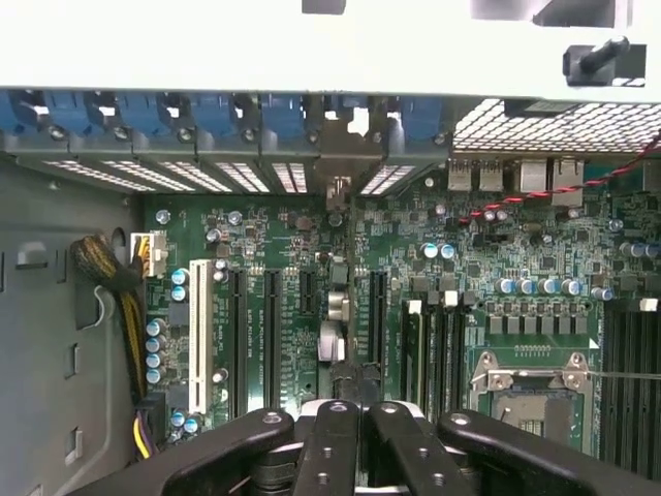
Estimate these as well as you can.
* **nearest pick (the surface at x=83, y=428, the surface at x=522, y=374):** The surface at x=83, y=428.
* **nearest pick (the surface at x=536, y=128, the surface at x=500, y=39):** The surface at x=500, y=39.
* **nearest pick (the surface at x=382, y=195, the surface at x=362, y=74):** The surface at x=362, y=74.
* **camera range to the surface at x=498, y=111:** 147 millimetres.
